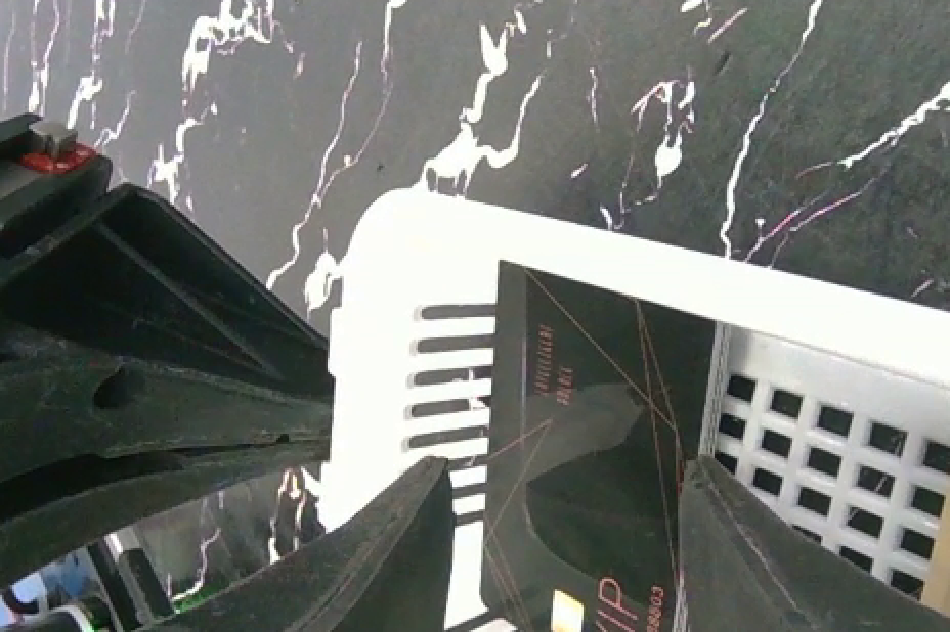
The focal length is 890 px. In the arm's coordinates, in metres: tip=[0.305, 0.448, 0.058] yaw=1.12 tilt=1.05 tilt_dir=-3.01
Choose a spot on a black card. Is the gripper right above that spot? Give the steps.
Black card: at (600, 354)
Where the gripper would land: (653, 454)
Gap right in the image: about -0.010 m
Gap up in the image: about 0.018 m
Image right, in the arm's axes = (cos(yaw), sin(yaw)) = (cos(1.12), sin(1.12)) = (0.436, 0.900)
Image up, in the arm's axes = (-sin(yaw), cos(yaw)) = (-0.900, 0.436)
Move = gap right * image right + gap up * image up = -0.010 * (0.436, 0.900) + 0.018 * (-0.900, 0.436) = (-0.021, -0.001) m
New position = tip + move = (0.305, 0.448) + (-0.021, -0.001) = (0.284, 0.447) m
Distance to move = sqrt((-0.021)^2 + (-0.001)^2) = 0.021 m
Lined up (within 0.02 m)? 0.021 >= 0.02, so no
